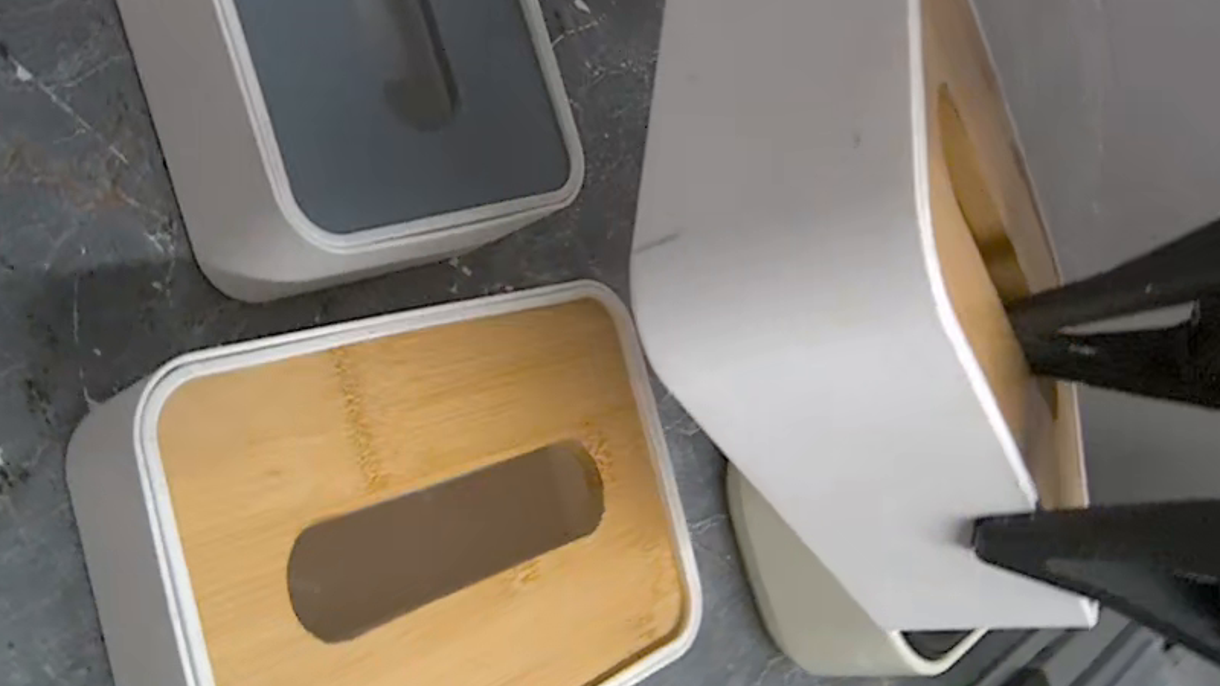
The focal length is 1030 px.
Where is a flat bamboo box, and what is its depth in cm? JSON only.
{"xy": [409, 578], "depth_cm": 28.2}
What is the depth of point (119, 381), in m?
0.299
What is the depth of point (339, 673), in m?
0.263
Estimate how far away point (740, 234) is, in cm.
19.0
